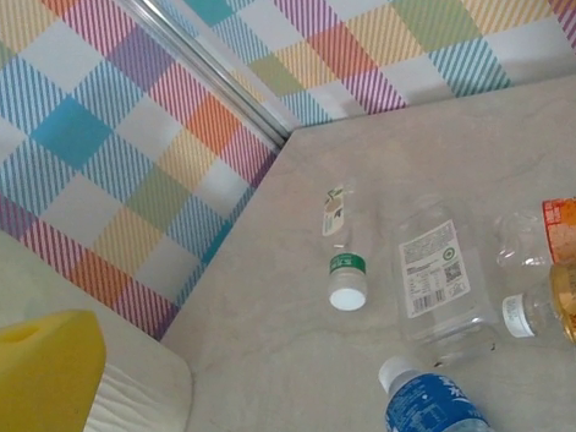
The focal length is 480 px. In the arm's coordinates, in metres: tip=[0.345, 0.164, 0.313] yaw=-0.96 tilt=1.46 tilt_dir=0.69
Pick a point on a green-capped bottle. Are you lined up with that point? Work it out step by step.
Green-capped bottle: at (345, 272)
Where the gripper would land if lowered straight down: below the image
Error right in the image ≈ -0.179 m
Error up in the image ≈ 0.292 m
Image right, in the arm's axes = (cos(yaw), sin(yaw)) = (cos(-0.96), sin(-0.96)) = (0.574, -0.819)
Image up, in the arm's axes = (-sin(yaw), cos(yaw)) = (0.819, 0.574)
Move = error right × image right + error up × image up = -0.179 × (0.574, -0.819) + 0.292 × (0.819, 0.574) = (0.136, 0.314) m
New position = tip + move = (0.345, 0.164) + (0.136, 0.314) = (0.481, 0.478) m
Distance to move = √(0.136² + 0.314²) = 0.342 m
Lined up (within 0.02 m)? 0.342 ≥ 0.02, so no
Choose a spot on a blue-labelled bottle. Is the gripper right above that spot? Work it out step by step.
Blue-labelled bottle: at (437, 413)
Where the gripper would land if lowered straight down: below the image
Error right in the image ≈ -0.095 m
Error up in the image ≈ 0.112 m
Image right, in the arm's axes = (cos(yaw), sin(yaw)) = (cos(-0.96), sin(-0.96)) = (0.574, -0.819)
Image up, in the arm's axes = (-sin(yaw), cos(yaw)) = (0.819, 0.574)
Move = error right × image right + error up × image up = -0.095 × (0.574, -0.819) + 0.112 × (0.819, 0.574) = (0.037, 0.142) m
New position = tip + move = (0.345, 0.164) + (0.037, 0.142) = (0.382, 0.306) m
Distance to move = √(0.037² + 0.142²) = 0.147 m
Lined up (within 0.02 m)? 0.147 ≥ 0.02, so no
